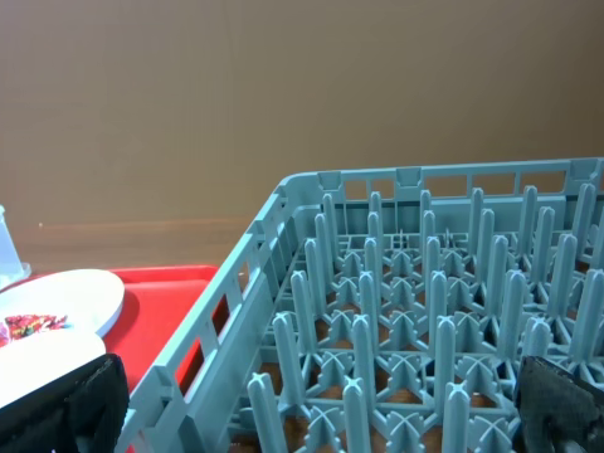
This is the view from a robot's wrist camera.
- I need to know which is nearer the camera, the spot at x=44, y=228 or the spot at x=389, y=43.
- the spot at x=389, y=43
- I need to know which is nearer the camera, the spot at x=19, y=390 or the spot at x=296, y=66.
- the spot at x=19, y=390
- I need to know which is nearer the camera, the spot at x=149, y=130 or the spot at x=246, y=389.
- the spot at x=246, y=389
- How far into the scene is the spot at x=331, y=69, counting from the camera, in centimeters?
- around 53.9 cm
